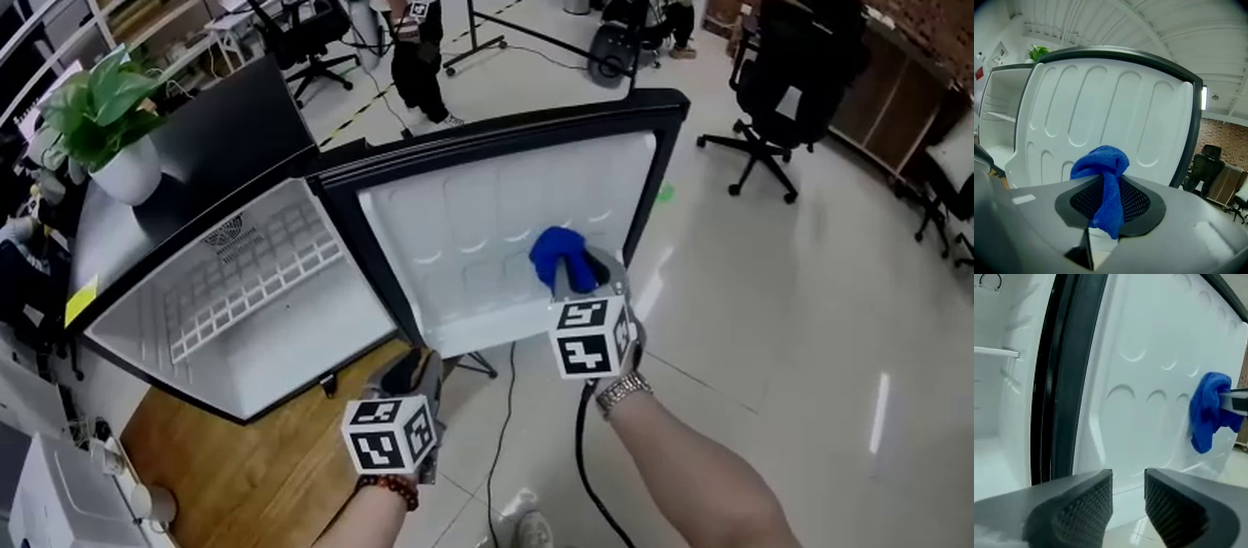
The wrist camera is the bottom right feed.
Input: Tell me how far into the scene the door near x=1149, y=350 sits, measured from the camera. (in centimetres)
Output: Its depth is about 18.3 centimetres.
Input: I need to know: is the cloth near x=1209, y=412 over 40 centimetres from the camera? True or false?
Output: False
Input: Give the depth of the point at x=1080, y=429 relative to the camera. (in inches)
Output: 6.7 inches or so.
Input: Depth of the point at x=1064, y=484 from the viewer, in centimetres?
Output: Close to 9.0 centimetres.
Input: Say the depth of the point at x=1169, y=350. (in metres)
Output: Close to 0.196 metres.
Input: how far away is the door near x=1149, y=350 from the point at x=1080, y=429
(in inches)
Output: That's roughly 5.1 inches.
